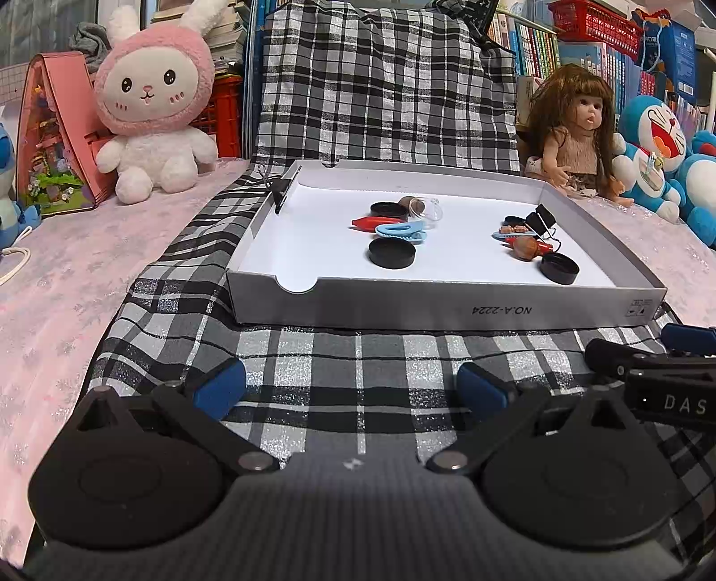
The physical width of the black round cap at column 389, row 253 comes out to three centimetres.
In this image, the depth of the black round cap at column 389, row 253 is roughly twenty-three centimetres.
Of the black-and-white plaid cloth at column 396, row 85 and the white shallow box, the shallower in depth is the white shallow box.
